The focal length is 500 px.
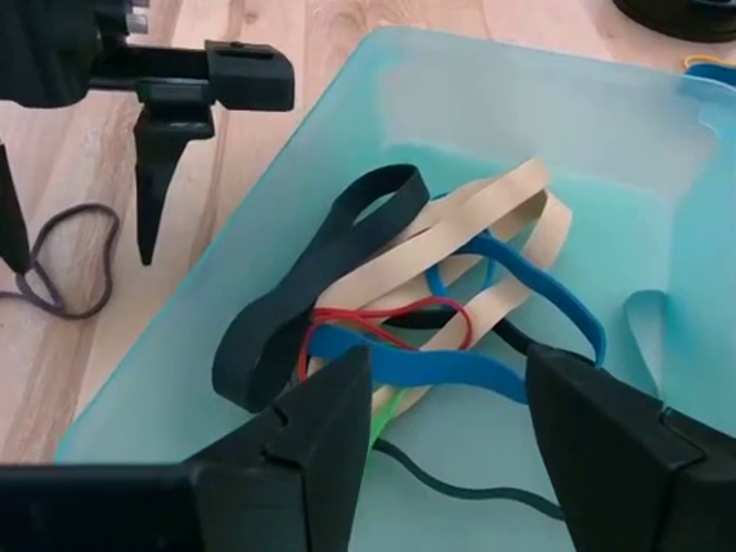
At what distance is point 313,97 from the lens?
0.331 m

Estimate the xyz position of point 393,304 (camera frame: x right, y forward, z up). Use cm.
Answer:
(1.1, 21.6, -1.2)

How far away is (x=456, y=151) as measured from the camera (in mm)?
302

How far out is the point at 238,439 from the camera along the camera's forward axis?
66 mm

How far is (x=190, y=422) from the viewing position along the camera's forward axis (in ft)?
0.676

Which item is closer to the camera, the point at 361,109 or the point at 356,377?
the point at 356,377

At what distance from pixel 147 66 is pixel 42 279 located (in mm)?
124

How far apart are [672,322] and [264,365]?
191mm

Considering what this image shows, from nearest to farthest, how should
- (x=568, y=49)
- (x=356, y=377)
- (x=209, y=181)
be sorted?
(x=356, y=377) < (x=209, y=181) < (x=568, y=49)

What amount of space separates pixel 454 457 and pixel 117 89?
19.7 cm

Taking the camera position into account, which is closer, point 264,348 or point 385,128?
point 264,348

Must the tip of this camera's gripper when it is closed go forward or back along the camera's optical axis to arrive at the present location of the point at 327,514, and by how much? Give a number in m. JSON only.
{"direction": "back", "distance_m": 0.038}

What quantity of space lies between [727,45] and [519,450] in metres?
0.391

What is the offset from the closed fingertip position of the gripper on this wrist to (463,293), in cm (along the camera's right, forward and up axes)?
(2.9, 13.1, 1.1)

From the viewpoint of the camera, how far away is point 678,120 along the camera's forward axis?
0.243m

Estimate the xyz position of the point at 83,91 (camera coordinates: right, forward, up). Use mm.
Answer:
(-85, 155, 56)

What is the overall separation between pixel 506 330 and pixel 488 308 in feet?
0.069

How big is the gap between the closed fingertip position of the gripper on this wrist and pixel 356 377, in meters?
0.028

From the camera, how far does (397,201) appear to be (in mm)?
224

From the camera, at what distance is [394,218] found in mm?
222

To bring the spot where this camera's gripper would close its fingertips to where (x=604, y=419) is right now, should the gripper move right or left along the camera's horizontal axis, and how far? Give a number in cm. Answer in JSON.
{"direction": "right", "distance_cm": 1.7}

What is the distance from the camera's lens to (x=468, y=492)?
19.4 centimetres

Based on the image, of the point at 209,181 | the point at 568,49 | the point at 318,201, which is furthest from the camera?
the point at 568,49

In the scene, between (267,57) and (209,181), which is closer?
(267,57)

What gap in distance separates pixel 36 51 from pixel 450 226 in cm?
15.4

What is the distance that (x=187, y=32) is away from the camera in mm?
369

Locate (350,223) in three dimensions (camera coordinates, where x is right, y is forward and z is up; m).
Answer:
(-0.008, 0.236, 0.025)
